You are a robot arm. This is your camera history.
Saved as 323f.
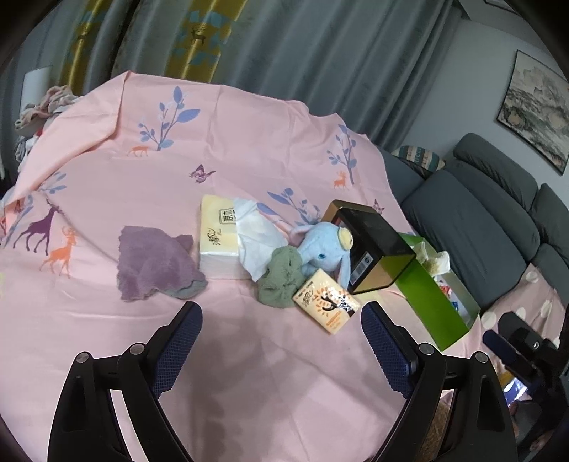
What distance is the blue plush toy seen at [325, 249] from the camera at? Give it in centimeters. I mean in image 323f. 27.4 cm
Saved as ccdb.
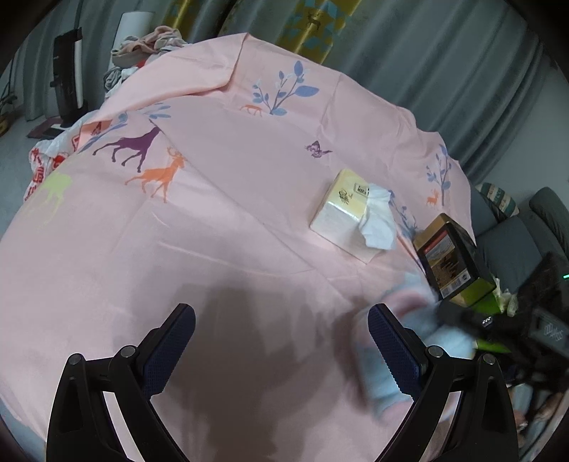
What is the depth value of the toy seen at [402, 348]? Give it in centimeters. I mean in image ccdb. 7.3 cm
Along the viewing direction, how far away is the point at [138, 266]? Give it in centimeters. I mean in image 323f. 20.5 cm
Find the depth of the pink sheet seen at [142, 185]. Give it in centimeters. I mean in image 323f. 33.7 cm
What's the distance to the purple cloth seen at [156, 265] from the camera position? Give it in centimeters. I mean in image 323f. 21.0 cm
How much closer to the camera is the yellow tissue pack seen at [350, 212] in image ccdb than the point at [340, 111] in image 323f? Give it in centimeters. 84.5 cm
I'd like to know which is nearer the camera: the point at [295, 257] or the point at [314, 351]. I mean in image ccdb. the point at [314, 351]
